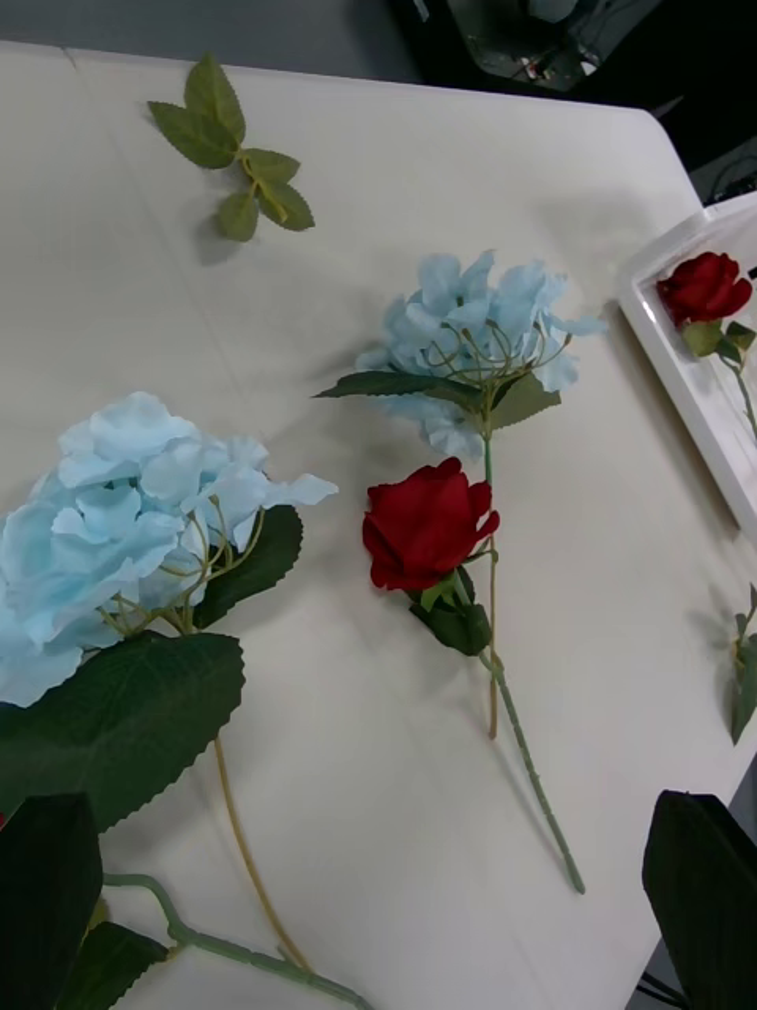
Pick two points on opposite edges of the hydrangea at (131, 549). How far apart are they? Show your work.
Physical size ≈ 7.3 cm
Endpoints: (59, 459), (173, 601)
Size in pixels = √((173 - 59)² + (601 - 459)²) = 182 px
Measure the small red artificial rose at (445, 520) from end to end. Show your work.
Physical size ≈ 8.1 cm
Endpoints: (366, 547), (489, 506)
Size in pixels = √((489 - 366)² + (547 - 506)²) = 130 px
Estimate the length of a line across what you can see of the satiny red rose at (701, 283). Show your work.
Physical size ≈ 7.6 cm
Endpoints: (690, 261), (720, 320)
Size in pixels = √((720 - 690)² + (320 - 261)²) = 66 px
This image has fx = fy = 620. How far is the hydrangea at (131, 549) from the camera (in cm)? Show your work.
Distance from the camera = focal length · physical size / size in pixels = 620 · 7.3 / 182 = 24.9 cm
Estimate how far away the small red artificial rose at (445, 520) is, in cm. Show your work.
Distance from the camera = focal length · physical size / size in pixels = 620 · 8.1 / 130 = 38.6 cm
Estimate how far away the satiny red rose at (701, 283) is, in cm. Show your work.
Distance from the camera = focal length · physical size / size in pixels = 620 · 7.6 / 66 = 71.4 cm
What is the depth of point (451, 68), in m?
1.866
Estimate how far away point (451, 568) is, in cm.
37.4
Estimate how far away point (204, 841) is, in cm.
29.8
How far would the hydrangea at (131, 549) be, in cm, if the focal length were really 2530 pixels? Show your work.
Distance from the camera = focal length · physical size / size in pixels = 2530 · 7.3 / 182 = 101.5 cm
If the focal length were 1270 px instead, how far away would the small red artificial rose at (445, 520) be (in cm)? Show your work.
Distance from the camera = focal length · physical size / size in pixels = 1270 · 8.1 / 130 = 79.1 cm
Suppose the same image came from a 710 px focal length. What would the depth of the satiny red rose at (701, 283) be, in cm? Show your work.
Distance from the camera = focal length · physical size / size in pixels = 710 · 7.6 / 66 = 81.8 cm
